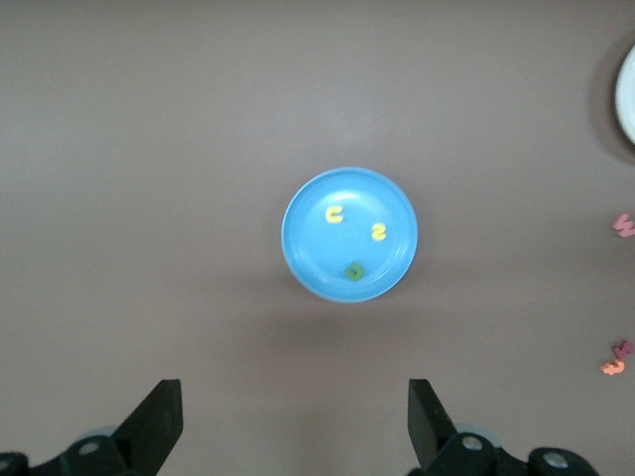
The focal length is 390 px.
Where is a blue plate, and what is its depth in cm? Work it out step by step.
Location: (349, 223)
Endpoints: (281, 235), (417, 235)
Size in pixels = 417 - 281 = 136 px
True size: about 19.8 cm
Depth = focal length * true size / size in pixels = 390 * 19.8 / 136 = 56.8 cm
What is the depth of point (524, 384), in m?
0.608
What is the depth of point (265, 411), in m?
0.635
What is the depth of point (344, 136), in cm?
56.6
